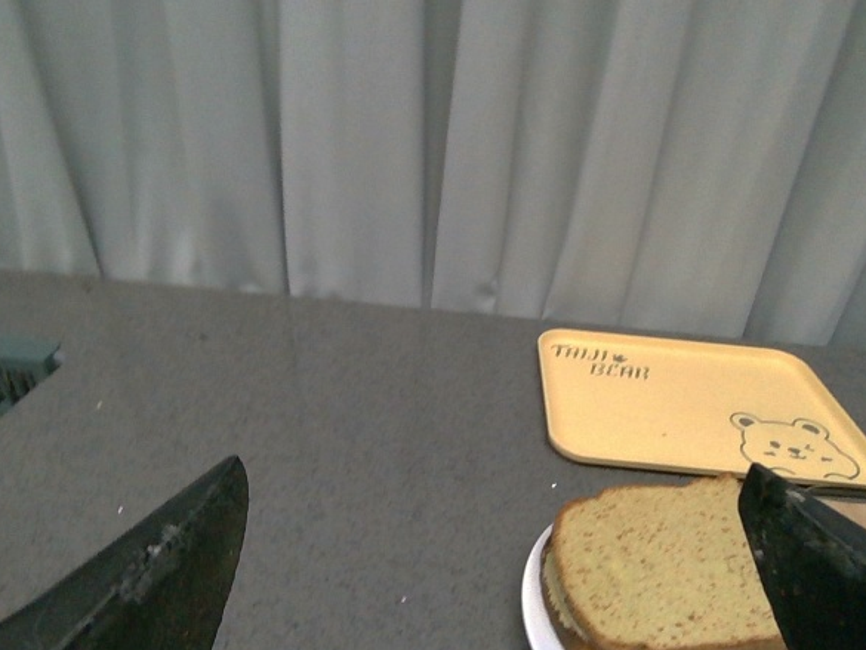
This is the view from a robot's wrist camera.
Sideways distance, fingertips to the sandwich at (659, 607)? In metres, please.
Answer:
0.114 metres right
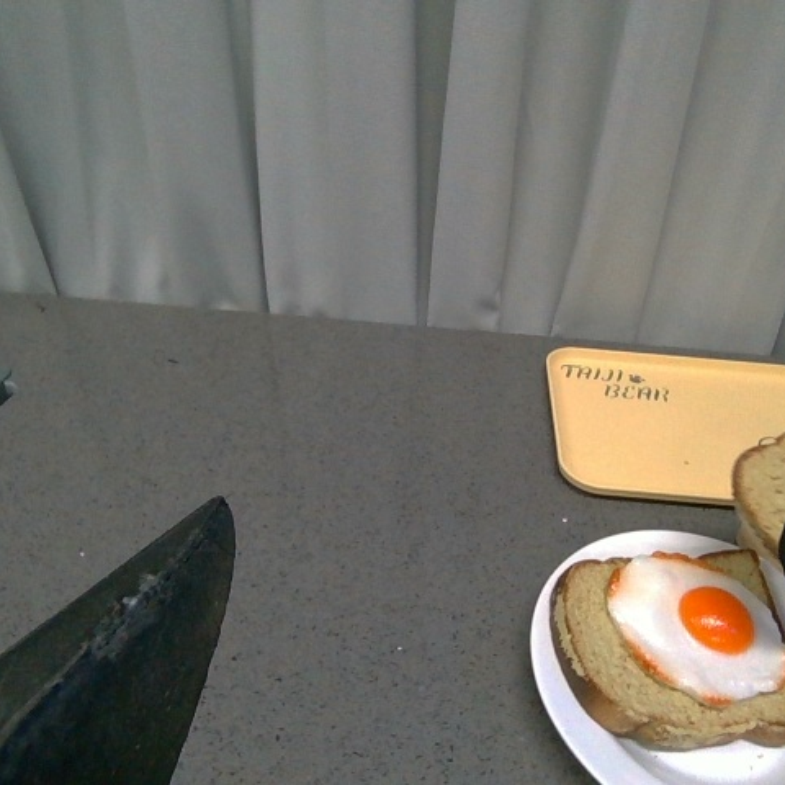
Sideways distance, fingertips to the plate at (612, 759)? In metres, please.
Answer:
0.075 metres right
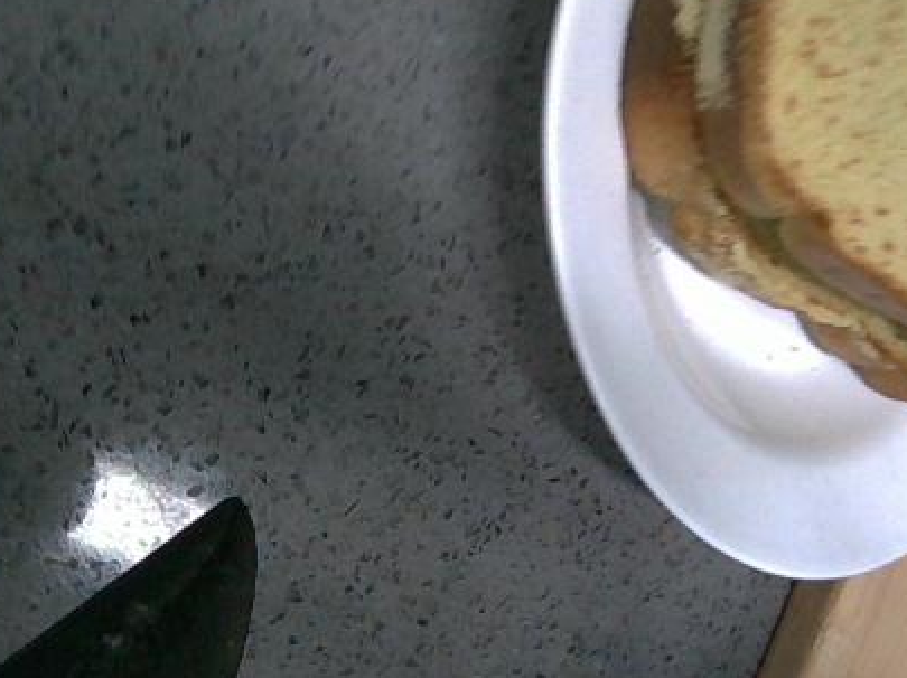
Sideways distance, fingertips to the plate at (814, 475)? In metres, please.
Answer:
0.058 metres right
